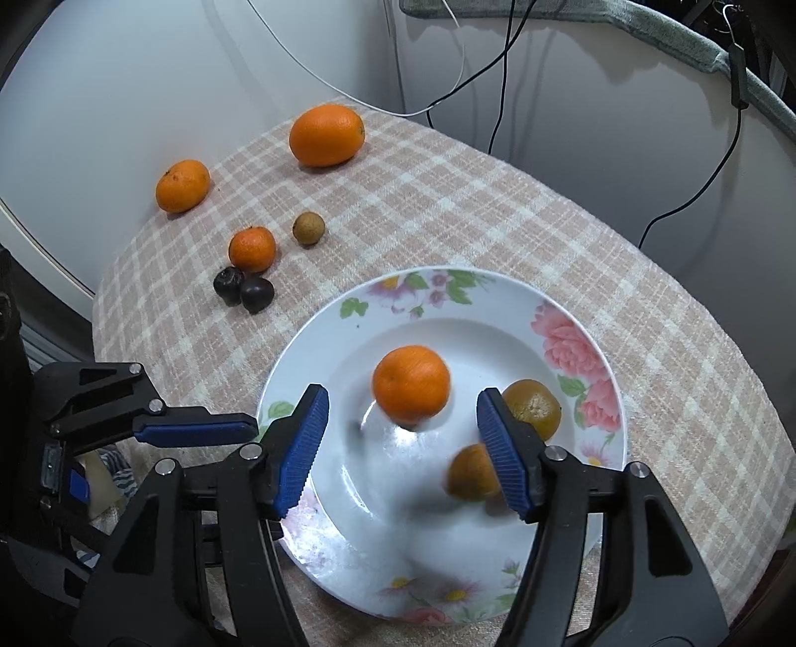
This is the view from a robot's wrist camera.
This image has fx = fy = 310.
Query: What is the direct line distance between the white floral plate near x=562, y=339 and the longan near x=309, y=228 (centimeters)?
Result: 18.4
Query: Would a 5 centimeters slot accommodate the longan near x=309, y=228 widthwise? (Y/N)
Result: Y.
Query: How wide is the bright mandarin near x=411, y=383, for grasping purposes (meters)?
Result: 0.037
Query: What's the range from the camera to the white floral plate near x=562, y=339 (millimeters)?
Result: 142
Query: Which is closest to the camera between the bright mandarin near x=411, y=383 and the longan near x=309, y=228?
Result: bright mandarin
